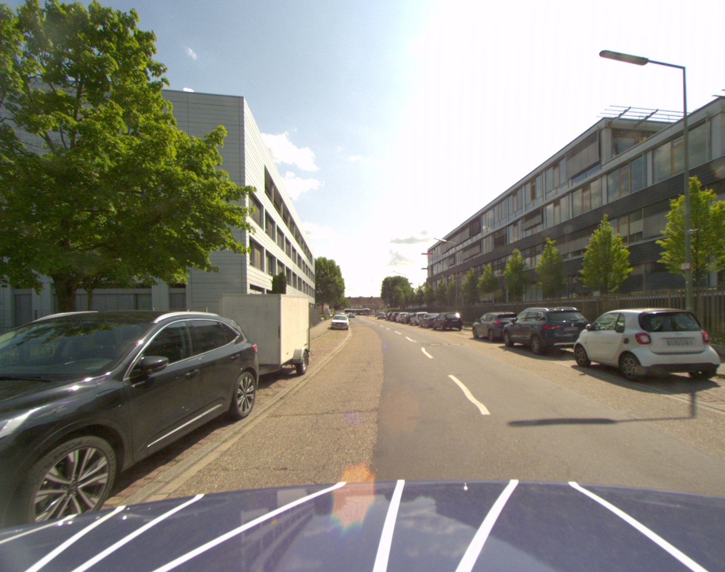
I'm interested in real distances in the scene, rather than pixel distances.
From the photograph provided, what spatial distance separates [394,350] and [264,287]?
1588 cm

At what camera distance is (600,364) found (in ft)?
23.8

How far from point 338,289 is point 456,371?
7203 cm

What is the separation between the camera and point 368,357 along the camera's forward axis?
481 inches

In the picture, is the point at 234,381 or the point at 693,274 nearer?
the point at 234,381

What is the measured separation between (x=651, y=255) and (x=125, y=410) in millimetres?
27316

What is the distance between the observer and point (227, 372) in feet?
15.9

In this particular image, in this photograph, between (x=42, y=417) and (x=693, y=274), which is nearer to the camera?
(x=42, y=417)

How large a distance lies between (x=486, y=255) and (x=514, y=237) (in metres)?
7.21

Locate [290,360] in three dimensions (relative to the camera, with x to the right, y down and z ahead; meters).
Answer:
(-1.66, 1.82, 8.22)

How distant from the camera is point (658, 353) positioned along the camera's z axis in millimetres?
5927

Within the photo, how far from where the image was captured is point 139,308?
883 inches

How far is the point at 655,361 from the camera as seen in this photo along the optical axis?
5.89 meters

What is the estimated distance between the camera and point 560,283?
19.8 meters

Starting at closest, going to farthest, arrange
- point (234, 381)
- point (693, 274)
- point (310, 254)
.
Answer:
point (234, 381) < point (693, 274) < point (310, 254)

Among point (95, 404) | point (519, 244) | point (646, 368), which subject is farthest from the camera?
point (519, 244)

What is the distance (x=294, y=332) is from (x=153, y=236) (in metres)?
4.51

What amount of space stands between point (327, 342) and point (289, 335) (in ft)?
36.1

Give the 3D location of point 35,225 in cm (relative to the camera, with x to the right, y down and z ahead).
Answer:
(-660, -120, 787)

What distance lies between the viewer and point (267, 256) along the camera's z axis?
29846mm

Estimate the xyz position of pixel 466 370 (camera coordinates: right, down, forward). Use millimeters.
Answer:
(2897, 2301, 8700)

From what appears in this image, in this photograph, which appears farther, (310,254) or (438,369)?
(310,254)

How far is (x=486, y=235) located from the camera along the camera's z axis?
46.6m
